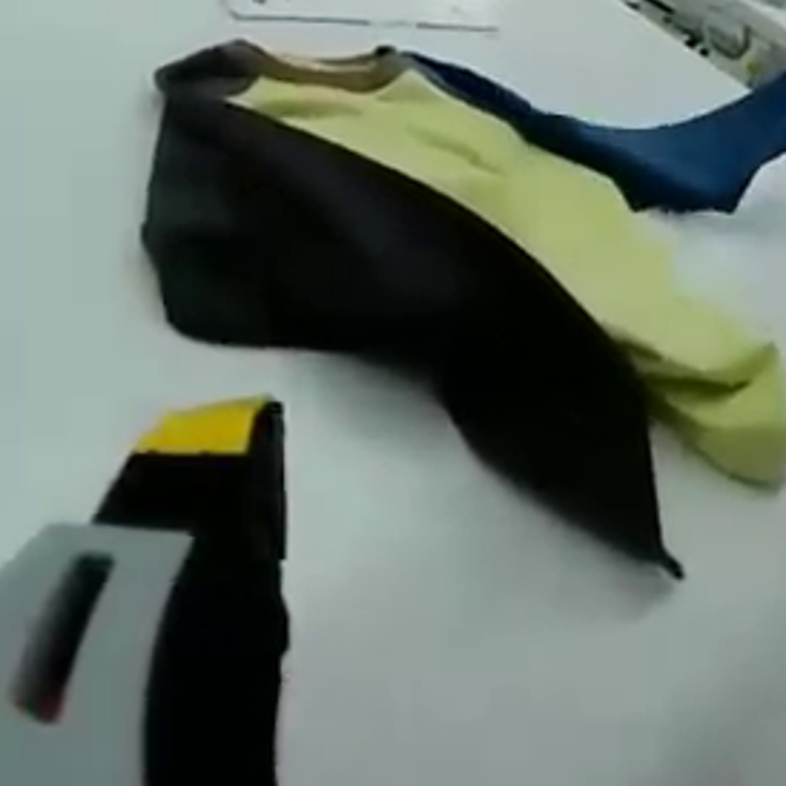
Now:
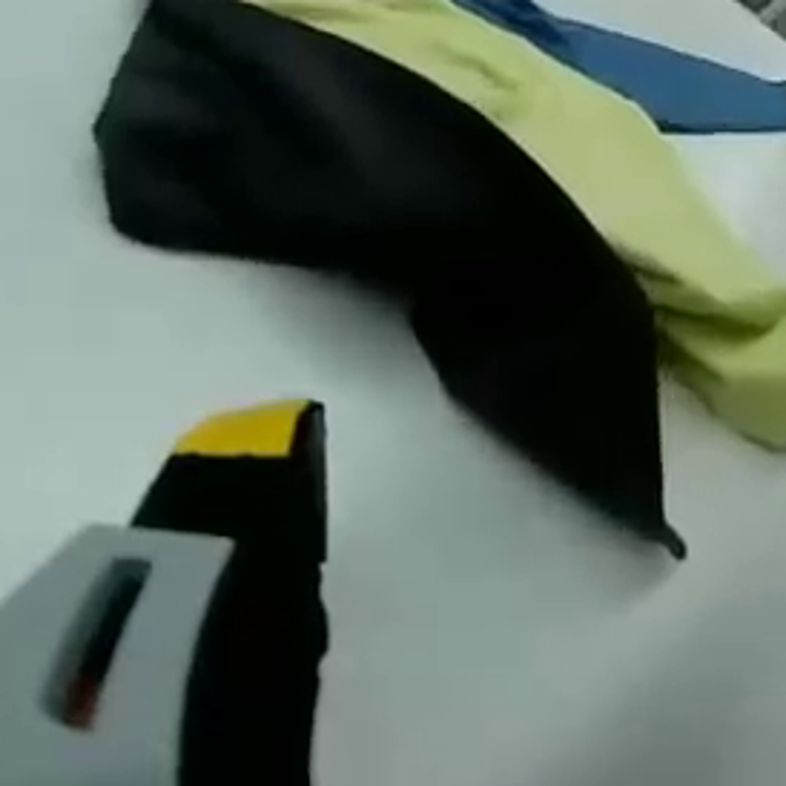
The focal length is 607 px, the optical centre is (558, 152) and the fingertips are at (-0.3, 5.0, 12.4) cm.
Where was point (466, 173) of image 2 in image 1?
[461, 259]
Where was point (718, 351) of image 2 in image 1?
[701, 406]
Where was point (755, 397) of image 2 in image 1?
[738, 443]
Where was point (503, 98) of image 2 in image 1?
[488, 182]
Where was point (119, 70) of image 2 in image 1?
[152, 176]
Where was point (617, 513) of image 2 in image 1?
[624, 547]
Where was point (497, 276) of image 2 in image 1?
[510, 357]
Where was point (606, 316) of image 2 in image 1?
[598, 384]
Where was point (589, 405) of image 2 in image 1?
[592, 460]
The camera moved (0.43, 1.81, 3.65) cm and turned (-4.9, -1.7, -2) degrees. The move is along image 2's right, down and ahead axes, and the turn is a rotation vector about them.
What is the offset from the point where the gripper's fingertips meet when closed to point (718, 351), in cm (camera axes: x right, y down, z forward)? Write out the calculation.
Match in image 1: (701, 406)
Lens distortion: too large to triangulate
Estimated depth ≈ 22.1 cm
Right of the camera ≈ 6.2 cm
Down from the camera ≈ 7.7 cm
From the fingertips = (right, down, depth) - fingertips = (6.2, 7.7, 22.1) - (-0.3, 5.0, 12.4) = (6.5, 2.7, 9.7) cm
Would closing now pinch that exact spot? no
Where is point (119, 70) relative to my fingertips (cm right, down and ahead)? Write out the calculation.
Match in image 1: (152, 176)
Lens distortion: too large to triangulate
Estimated depth ≈ 20.5 cm
Right of the camera ≈ -18.6 cm
Down from the camera ≈ -3.5 cm
From the fingertips = (right, down, depth) - fingertips = (-18.6, -3.5, 20.5) - (-0.3, 5.0, 12.4) = (-18.3, -8.5, 8.1) cm
Would closing now pinch that exact spot? no
